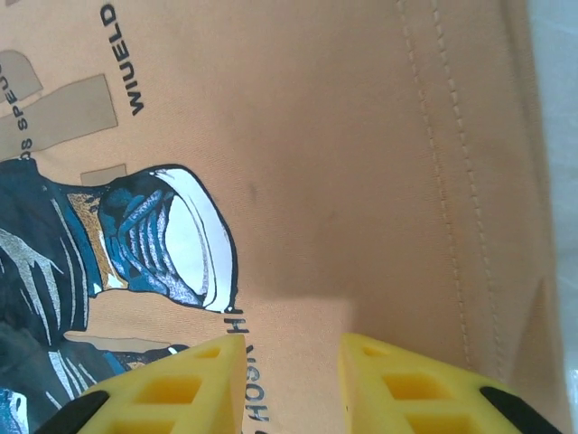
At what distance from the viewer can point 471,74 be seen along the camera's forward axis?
0.260ft

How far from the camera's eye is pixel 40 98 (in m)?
0.130

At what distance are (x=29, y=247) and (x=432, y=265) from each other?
0.161m

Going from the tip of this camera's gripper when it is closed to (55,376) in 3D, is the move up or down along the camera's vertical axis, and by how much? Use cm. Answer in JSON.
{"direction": "down", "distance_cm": 3.9}

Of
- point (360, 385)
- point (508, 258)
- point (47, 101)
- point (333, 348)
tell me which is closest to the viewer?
point (360, 385)

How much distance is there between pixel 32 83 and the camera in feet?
0.425

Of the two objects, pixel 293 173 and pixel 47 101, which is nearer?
pixel 293 173

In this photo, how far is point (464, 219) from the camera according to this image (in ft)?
0.286

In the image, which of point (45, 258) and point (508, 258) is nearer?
point (508, 258)

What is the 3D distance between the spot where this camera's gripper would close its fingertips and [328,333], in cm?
1.9

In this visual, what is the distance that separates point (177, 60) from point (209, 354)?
0.084 meters

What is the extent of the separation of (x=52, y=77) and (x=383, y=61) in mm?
115

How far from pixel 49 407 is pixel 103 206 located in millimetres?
120

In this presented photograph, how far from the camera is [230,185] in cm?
10.9

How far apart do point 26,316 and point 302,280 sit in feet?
0.464

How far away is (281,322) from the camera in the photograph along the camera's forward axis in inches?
4.44

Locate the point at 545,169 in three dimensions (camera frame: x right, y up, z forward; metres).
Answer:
(0.058, 0.011, 0.078)

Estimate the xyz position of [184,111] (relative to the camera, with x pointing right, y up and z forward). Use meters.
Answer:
(-0.031, 0.033, 0.109)

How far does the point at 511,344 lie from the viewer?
8.9 centimetres

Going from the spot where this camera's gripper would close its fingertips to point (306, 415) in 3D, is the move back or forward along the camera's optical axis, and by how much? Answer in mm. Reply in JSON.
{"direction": "forward", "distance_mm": 23}

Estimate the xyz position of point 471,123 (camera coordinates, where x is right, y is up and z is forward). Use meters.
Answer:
(0.043, 0.022, 0.081)

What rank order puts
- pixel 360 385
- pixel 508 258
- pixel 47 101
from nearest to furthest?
pixel 360 385, pixel 508 258, pixel 47 101

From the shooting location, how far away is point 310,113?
0.094m

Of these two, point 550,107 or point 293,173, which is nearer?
point 550,107

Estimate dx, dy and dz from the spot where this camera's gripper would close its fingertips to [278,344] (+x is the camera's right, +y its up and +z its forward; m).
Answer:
(-0.003, -0.006, 0.022)

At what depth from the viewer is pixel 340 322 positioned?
0.345ft

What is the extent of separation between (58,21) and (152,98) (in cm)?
4.5
